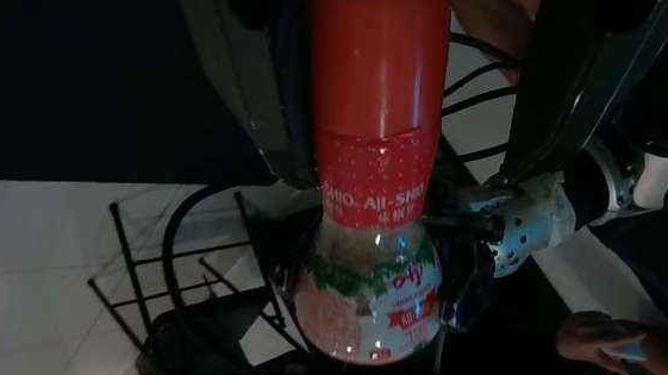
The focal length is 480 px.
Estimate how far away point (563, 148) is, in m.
0.086
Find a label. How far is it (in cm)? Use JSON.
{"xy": [374, 181], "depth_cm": 9.4}
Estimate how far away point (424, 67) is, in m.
0.083
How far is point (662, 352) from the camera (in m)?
0.896
